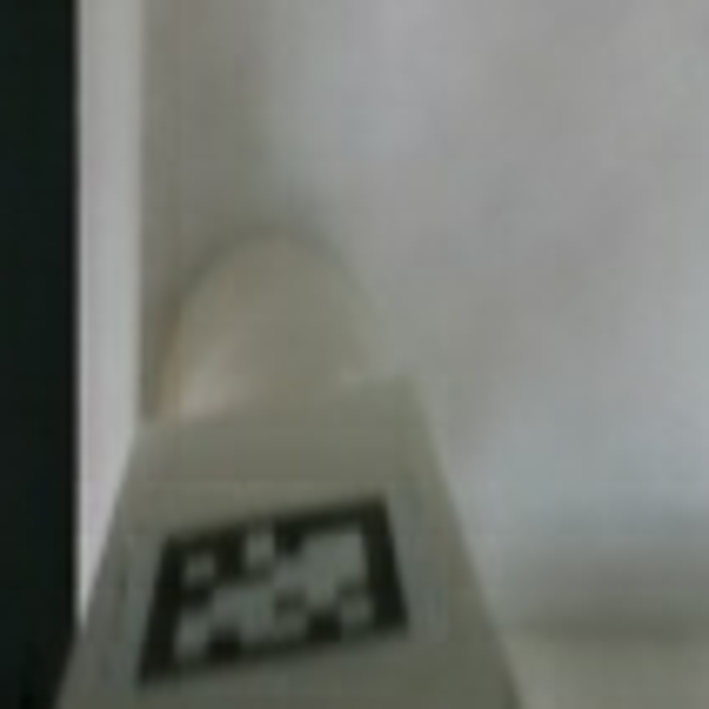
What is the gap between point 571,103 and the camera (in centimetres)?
15.1

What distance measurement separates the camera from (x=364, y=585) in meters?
0.085

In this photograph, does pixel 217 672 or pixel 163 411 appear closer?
pixel 217 672

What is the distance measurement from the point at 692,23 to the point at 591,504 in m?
0.043

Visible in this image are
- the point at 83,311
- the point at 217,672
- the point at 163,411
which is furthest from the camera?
the point at 163,411

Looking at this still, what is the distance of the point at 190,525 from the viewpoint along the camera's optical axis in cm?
9.4

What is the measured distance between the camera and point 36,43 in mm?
141

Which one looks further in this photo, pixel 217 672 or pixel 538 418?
pixel 538 418

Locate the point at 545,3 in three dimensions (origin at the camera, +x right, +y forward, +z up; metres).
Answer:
(0.026, 0.147, 0.027)

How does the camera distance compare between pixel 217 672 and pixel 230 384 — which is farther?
pixel 230 384

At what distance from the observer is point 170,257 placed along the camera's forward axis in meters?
0.148

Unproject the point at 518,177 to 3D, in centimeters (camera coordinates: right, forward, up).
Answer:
(2.3, 15.2, 1.4)

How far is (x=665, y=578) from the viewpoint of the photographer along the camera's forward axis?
0.170 metres

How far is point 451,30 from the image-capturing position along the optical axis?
146 mm

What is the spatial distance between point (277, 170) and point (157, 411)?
25 millimetres

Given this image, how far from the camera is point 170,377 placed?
145mm

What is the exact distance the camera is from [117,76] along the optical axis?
0.379ft

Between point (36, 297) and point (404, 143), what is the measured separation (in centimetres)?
5.3

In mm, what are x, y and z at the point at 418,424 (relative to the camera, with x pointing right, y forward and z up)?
(6, 106, -4)

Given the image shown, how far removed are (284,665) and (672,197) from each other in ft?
0.318

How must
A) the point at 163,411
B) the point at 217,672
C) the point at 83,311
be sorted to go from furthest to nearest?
the point at 163,411 > the point at 83,311 > the point at 217,672

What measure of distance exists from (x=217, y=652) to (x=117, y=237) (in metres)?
0.047

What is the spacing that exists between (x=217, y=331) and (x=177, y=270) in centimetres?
1.0
